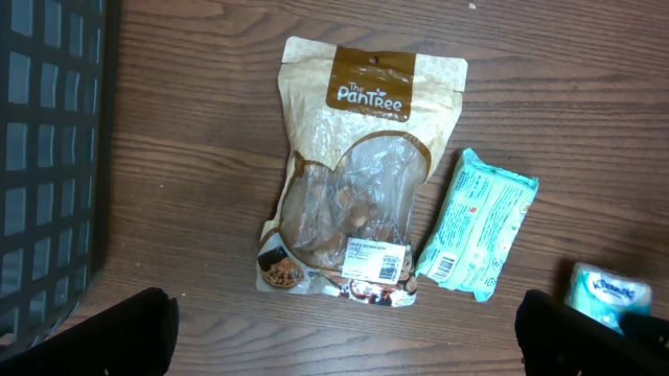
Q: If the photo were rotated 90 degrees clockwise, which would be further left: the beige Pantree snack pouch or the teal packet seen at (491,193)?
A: the teal packet
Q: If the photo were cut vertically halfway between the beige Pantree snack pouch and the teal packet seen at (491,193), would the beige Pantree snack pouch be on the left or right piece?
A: left
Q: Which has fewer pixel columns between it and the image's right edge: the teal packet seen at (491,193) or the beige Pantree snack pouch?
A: the teal packet
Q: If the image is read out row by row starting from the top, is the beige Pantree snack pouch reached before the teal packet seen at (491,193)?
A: yes
